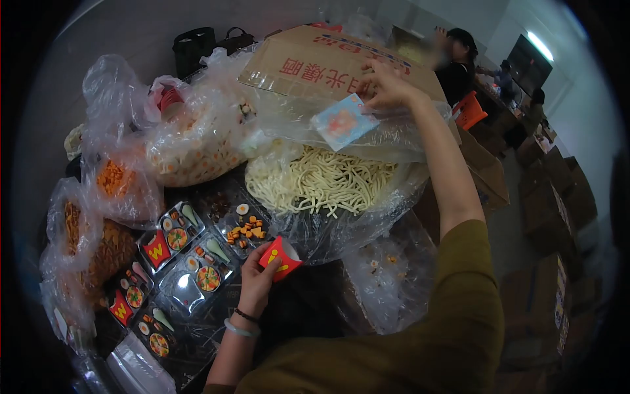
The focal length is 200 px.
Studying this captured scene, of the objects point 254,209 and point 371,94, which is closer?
point 371,94

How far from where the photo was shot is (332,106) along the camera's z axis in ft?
1.238

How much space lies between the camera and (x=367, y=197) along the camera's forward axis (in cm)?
54.1

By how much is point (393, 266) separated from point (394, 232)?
0.160 meters

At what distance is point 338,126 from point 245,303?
1.230 feet

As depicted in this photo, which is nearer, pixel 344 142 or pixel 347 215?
pixel 344 142

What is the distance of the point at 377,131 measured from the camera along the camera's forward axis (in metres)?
0.359

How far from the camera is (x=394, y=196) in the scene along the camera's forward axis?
47.9 cm

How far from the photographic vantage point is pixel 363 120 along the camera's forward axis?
37.0 cm

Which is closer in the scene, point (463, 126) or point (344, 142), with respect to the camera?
point (344, 142)

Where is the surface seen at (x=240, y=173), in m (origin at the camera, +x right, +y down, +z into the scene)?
(-0.214, -0.073, 0.516)

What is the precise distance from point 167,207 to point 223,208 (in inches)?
6.93

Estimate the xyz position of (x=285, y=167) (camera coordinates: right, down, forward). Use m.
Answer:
(-0.082, -0.078, 0.483)

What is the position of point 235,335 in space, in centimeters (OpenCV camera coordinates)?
(-14.6, 23.5, 26.8)

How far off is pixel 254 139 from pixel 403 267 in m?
0.758

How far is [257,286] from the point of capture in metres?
0.315

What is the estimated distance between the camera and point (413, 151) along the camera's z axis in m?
0.364

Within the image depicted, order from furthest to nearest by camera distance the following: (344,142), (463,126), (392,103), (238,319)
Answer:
(463,126) > (344,142) > (392,103) > (238,319)

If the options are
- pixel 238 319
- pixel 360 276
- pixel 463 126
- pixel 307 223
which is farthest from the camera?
pixel 463 126

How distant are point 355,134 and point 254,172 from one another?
0.284 m

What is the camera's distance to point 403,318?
0.586m

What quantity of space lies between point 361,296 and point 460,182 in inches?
19.08

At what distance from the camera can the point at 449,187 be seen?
0.261m
